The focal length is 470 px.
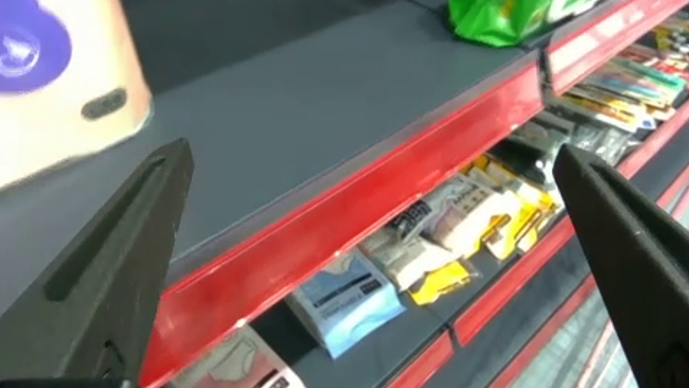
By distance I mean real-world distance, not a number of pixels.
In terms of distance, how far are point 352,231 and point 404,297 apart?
422mm

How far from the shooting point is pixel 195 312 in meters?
0.23

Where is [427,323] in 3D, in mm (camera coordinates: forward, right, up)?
(658, 115, -179)

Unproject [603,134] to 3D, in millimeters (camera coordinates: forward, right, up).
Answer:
(863, 478, 110)

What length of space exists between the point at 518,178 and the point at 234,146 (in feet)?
2.00

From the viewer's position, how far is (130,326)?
90mm

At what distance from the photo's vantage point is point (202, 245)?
0.23 m

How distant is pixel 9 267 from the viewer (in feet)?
0.74

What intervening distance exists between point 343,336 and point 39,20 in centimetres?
49.6

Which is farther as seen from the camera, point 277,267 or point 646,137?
point 646,137

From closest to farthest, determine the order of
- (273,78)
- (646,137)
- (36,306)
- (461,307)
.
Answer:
(36,306) → (273,78) → (461,307) → (646,137)

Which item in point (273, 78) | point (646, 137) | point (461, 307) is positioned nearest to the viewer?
point (273, 78)

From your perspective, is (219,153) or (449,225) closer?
(219,153)

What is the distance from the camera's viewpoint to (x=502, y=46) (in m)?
0.36

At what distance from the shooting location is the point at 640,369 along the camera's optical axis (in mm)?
93

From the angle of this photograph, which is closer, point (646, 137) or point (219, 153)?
point (219, 153)

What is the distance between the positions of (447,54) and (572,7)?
0.366ft

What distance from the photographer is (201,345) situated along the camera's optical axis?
232 millimetres

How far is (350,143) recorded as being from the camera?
0.925 feet

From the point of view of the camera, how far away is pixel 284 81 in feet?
1.10

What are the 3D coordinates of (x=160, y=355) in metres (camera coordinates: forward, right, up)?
(0.220, -0.085, -0.075)

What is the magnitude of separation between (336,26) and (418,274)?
1.292 ft

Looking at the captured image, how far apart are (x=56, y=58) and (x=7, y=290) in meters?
0.12
